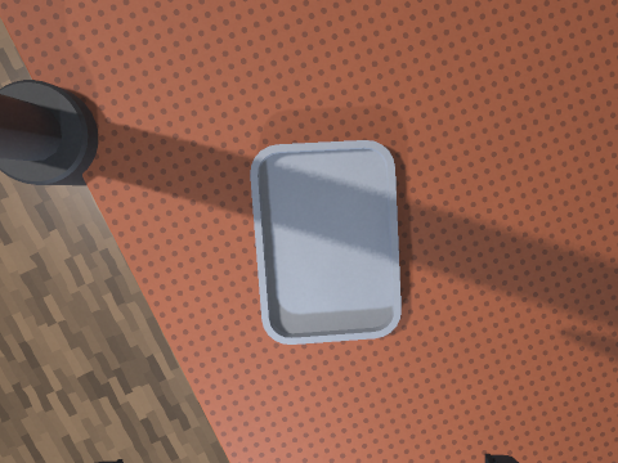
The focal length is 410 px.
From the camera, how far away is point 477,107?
379mm

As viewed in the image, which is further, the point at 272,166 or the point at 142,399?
the point at 142,399

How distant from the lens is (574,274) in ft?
1.28

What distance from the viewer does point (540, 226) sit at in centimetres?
38.8

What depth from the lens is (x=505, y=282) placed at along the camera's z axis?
395 millimetres

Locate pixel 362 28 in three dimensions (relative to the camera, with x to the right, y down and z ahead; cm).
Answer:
(5.0, -18.8, 37.6)

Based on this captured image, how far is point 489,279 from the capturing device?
395mm

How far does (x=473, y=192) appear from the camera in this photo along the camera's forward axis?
387mm

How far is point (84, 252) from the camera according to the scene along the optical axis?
1.07 m

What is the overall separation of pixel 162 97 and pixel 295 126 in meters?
0.12

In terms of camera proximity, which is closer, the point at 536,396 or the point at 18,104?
the point at 18,104

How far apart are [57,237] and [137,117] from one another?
2.712 feet

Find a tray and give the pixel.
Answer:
[326, 241]

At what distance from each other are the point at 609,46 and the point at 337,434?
466 millimetres

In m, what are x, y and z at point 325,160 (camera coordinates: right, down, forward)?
(0.016, -0.067, 0.387)

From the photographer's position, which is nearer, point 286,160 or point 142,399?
point 286,160

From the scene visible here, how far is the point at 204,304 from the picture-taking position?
40.9 centimetres

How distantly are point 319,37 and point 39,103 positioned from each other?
0.25 meters
